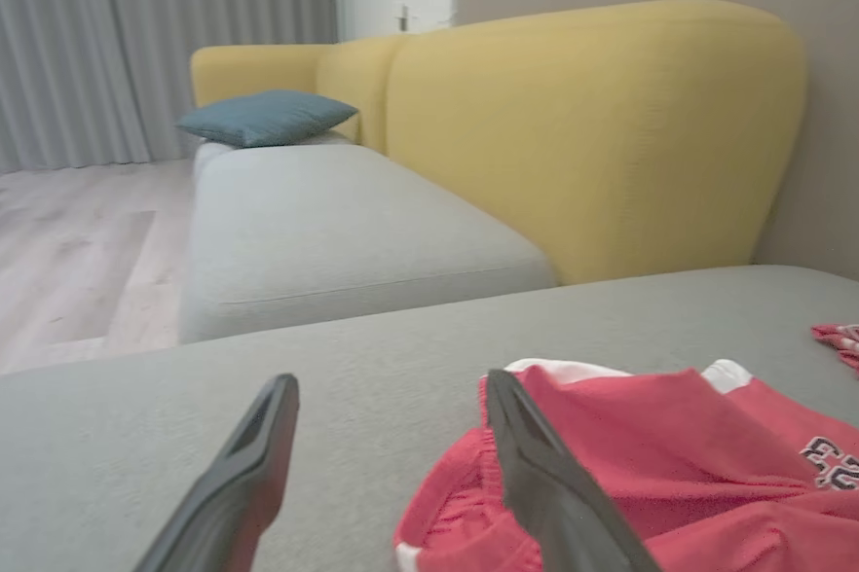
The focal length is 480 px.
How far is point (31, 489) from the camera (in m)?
0.286
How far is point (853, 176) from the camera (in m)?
0.634
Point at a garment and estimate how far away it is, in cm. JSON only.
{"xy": [781, 511], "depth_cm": 20.9}
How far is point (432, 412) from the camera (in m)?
0.332
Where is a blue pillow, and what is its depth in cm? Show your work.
Location: (279, 117)
Edge pixels: (182, 128), (356, 108)
Apparent size = sqrt((356 - 182)^2 + (128 - 108)^2) = 175 px
Actual size ≈ 62.9 cm
Distance from the camera = focal length * actual size / apparent size = 480 * 62.9 / 175 = 172.5 cm
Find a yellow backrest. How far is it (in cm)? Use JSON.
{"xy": [604, 119], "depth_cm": 65.0}
